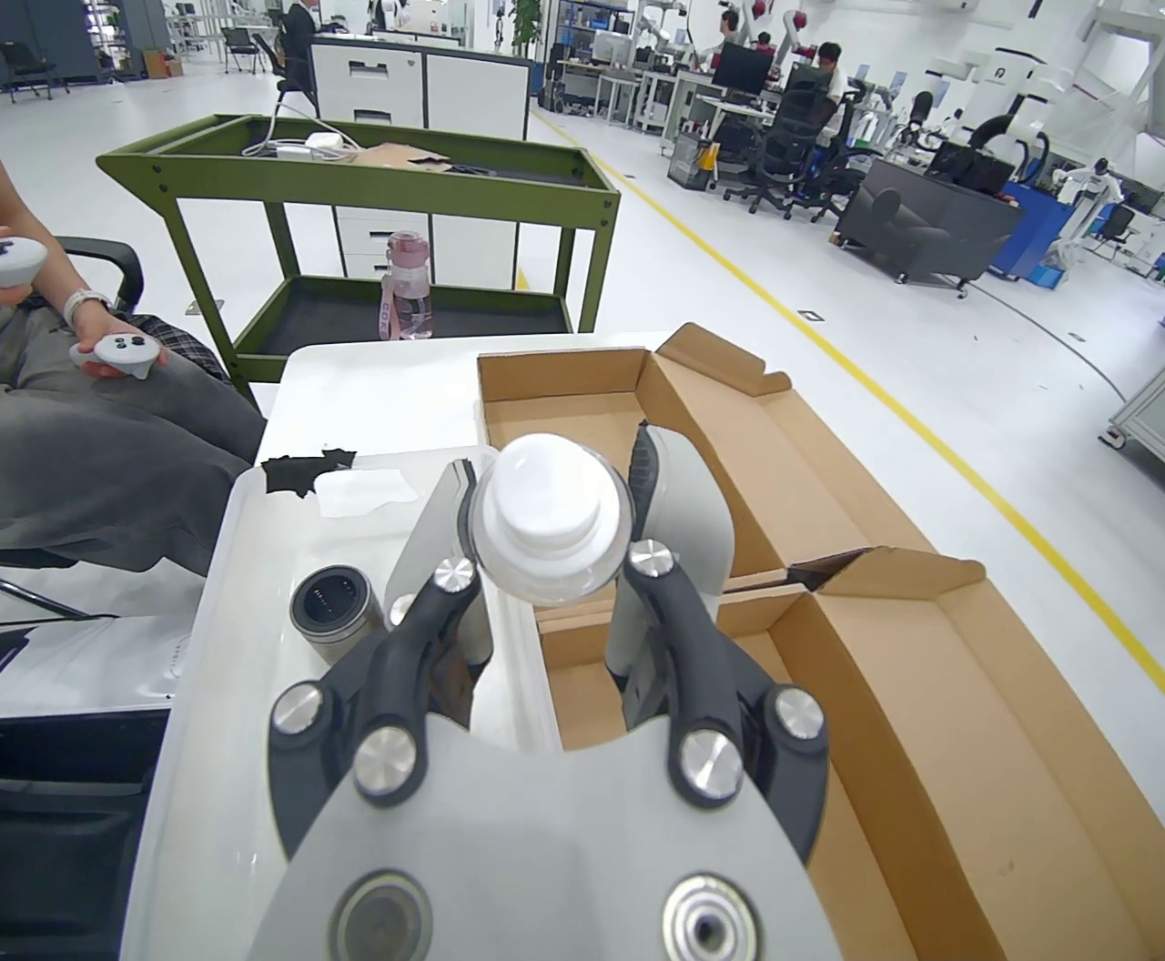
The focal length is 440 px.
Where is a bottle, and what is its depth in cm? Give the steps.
Pixel: (406, 298)
Edges: (382, 285), (430, 285)
Span in the image = 430 - 382 = 48 px
Actual span ≈ 9.5 cm
Distance = focal length * actual span / span in the image = 440 * 9.5 / 48 = 87.1 cm
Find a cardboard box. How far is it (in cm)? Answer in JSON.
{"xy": [1005, 829], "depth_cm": 24.0}
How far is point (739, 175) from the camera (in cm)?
387.3
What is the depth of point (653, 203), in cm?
340.1
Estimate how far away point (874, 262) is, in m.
3.187
